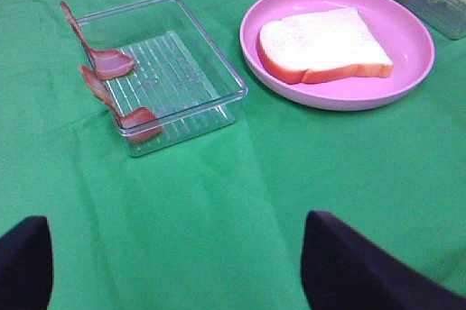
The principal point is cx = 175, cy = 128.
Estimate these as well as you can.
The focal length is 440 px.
Tell me where the white bread slice is, measured from the fingertips: x, y, z in cm, camera axes x right, y down, z forward.
Answer: (16.7, -12.4, 38.4)
Measured from the gripper fingertips, where does the bacon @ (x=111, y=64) sit? Use cm and the camera axes x right, y down, z forward, and give x, y, z.
Answer: (-7.6, -10.8, 41.2)
